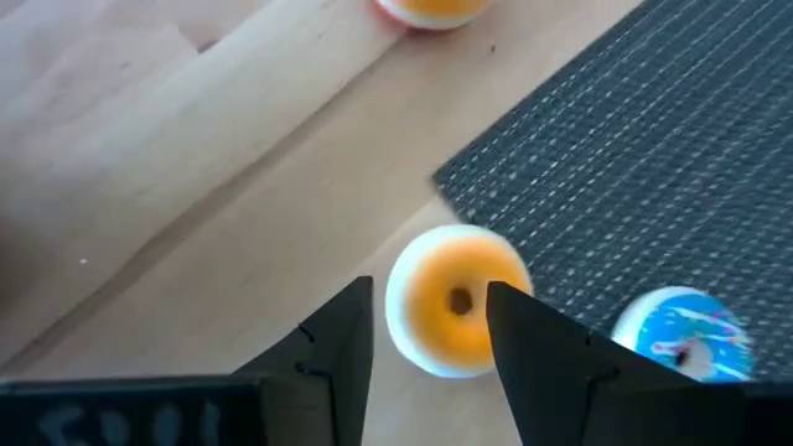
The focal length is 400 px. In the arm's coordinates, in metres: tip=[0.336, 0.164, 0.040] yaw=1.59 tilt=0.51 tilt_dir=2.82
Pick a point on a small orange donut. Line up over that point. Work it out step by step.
Small orange donut: at (457, 309)
Going straight down, the gripper lands at: (420, 294)
Offset right in the image: about 0.014 m
Offset up in the image: about -0.005 m
Image right, in the arm's axes = (cos(yaw), sin(yaw)) = (cos(1.59), sin(1.59)) = (-0.019, 1.000)
Image up, in the arm's axes = (-sin(yaw), cos(yaw)) = (-1.000, -0.019)
Move = offset right * image right + offset up * image up = 0.014 * (-0.019, 1.000) + (-0.005) * (-1.000, -0.019) = (0.005, 0.014) m
Goal = tip + move = (0.336, 0.164) + (0.005, 0.014) = (0.341, 0.178) m
Length of the move = sqrt(0.005^2 + 0.014^2) = 0.015 m
Lined up before moving (within 0.02 m)? 0.015 < 0.02, so yes
